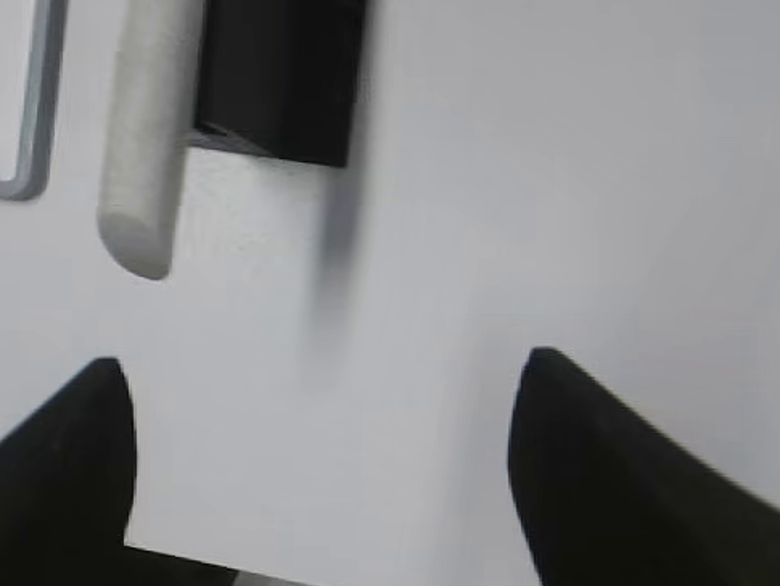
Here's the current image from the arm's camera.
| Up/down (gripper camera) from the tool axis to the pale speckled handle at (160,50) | up |
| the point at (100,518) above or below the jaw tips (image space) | below |
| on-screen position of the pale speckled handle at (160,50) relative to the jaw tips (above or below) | above |
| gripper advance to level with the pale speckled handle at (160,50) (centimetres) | 11.4 |
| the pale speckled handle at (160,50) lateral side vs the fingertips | left |
